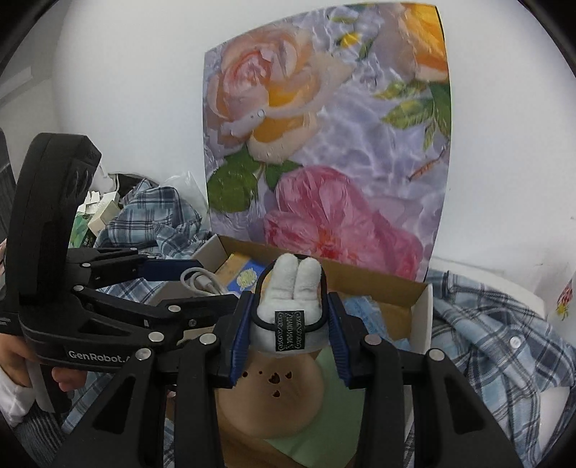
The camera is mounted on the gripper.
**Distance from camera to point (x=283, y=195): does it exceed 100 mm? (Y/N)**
Y.

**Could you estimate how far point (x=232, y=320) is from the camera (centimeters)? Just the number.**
8.7

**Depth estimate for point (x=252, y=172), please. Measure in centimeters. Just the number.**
24.3

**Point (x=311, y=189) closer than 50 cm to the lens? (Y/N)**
Y.

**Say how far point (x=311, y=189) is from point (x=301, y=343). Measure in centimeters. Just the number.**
15.1

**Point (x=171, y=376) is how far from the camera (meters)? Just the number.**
0.059

